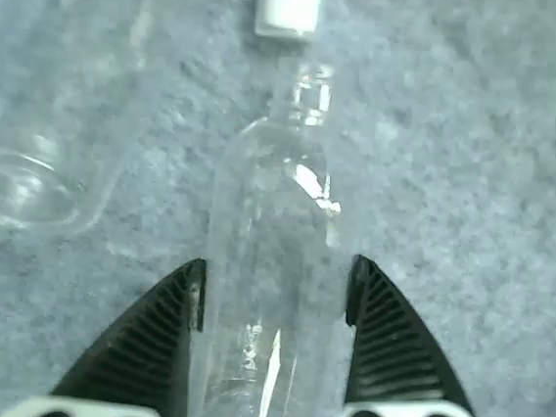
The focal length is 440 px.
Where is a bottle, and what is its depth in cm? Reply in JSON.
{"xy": [275, 299], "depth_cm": 14.9}
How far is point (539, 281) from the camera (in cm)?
14.8
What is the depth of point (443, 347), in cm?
15.5
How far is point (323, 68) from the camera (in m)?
0.129
